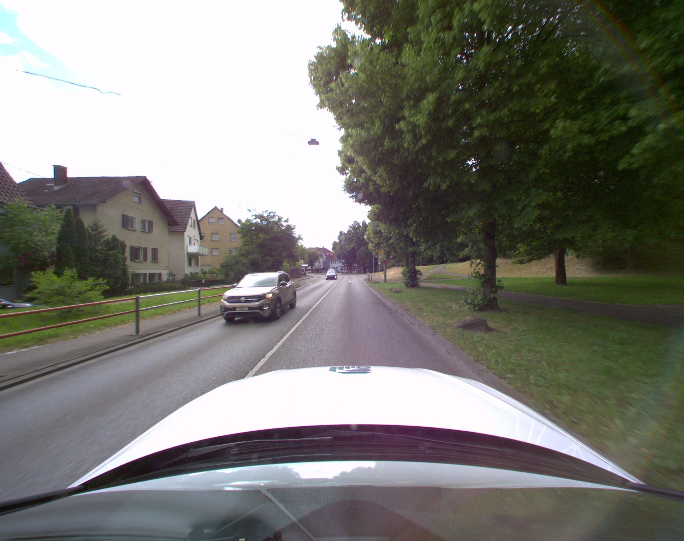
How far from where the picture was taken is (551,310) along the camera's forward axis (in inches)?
317

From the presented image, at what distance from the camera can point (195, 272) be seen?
3204 centimetres

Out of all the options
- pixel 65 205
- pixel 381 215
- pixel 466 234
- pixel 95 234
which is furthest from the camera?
pixel 65 205

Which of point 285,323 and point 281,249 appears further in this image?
point 281,249

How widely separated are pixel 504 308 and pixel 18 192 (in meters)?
26.5

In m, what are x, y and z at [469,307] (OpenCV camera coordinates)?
(3.82, 1.19, 7.96)

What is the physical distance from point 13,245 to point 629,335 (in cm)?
2482

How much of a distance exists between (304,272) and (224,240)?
17.6 m

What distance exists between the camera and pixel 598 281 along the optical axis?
19.1 meters

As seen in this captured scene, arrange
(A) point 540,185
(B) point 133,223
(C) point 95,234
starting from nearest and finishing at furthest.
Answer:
1. (A) point 540,185
2. (C) point 95,234
3. (B) point 133,223

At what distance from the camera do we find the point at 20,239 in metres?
13.5

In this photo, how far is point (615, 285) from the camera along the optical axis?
52.1 ft

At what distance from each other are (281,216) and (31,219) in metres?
15.5

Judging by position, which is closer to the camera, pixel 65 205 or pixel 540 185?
pixel 540 185

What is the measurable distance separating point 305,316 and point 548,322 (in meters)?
6.72

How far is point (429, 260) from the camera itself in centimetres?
6402

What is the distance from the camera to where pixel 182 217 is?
106 feet

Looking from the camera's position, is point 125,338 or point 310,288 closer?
point 125,338

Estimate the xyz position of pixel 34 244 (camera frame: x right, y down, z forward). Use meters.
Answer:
(-17.20, -1.35, 14.11)

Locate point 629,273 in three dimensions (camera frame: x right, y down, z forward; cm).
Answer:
(2546, 43, 2308)

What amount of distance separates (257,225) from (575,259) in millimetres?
34917

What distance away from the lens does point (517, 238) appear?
37.9 feet

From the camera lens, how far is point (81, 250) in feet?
53.0
